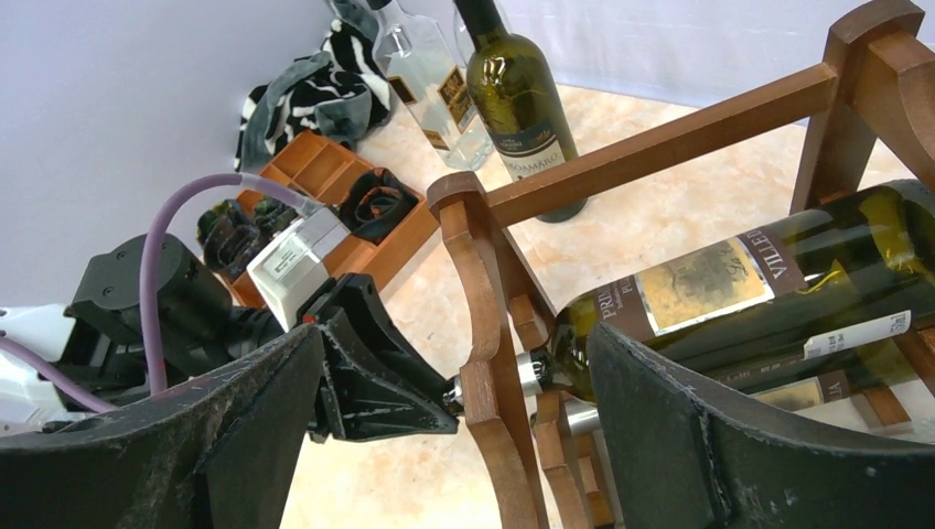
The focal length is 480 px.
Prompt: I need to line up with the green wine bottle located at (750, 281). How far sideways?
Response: 145mm right to line up with the green wine bottle located at (750, 281).

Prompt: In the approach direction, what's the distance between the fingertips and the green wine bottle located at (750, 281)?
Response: About 67mm along the axis.

